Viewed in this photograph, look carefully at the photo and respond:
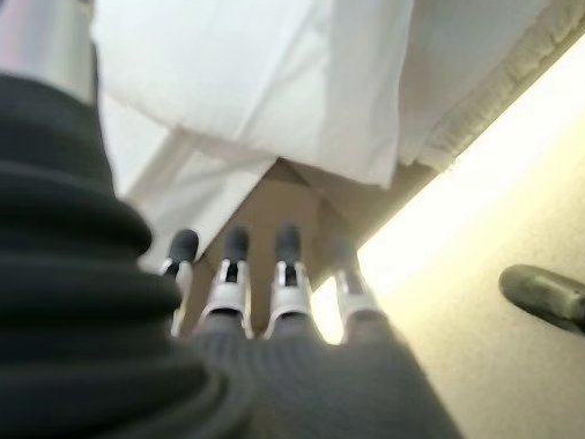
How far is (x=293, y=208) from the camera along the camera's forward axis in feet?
1.70

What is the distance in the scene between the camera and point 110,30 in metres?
0.38

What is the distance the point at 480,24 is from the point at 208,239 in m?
0.44

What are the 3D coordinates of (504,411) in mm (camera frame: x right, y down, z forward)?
(298, 274, 543)

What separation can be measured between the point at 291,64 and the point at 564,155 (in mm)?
448

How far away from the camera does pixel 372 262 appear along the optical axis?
64.1 cm

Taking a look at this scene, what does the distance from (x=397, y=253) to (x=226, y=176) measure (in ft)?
1.06

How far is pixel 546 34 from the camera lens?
15.13 inches

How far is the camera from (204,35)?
336 millimetres

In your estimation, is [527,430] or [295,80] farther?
[527,430]

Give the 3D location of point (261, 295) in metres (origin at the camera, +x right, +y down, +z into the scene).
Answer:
(-0.050, 0.118, 0.544)

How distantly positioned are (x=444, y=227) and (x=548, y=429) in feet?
0.99

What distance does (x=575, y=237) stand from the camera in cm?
53.2

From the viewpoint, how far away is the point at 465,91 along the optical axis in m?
0.39

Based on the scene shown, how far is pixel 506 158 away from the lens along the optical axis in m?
0.58

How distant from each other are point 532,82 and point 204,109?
379 mm

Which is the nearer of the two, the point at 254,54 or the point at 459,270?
the point at 254,54

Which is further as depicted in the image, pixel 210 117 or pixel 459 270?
pixel 459 270

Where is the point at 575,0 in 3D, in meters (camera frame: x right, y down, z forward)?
(0.275, -0.215, 0.369)

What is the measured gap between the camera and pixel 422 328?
0.60 meters

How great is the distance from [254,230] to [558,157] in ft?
1.48
